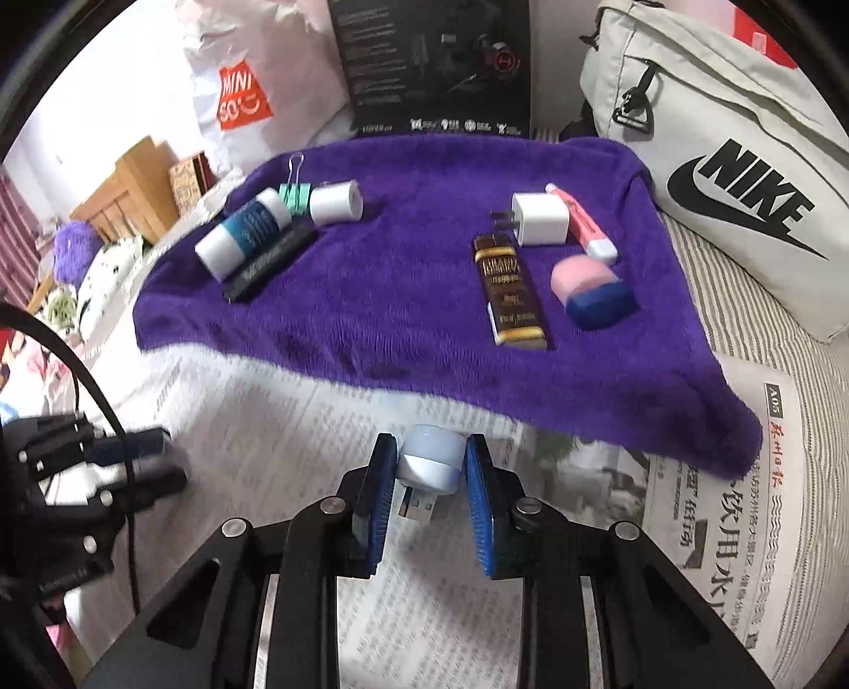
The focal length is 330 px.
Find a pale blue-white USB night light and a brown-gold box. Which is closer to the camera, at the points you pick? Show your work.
Pale blue-white USB night light: pixel (429, 467), depth ≈ 10.5 cm
Brown-gold box: pixel (512, 292), depth ≈ 15.0 cm
Comparison: 10.5 < 15.0
Answer: pale blue-white USB night light
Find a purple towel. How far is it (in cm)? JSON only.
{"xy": [398, 297], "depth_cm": 17.1}
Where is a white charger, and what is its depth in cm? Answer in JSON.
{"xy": [542, 218], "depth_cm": 16.3}
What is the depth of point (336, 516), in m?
0.073
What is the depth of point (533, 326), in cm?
13.9
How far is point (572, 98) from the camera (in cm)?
27.4
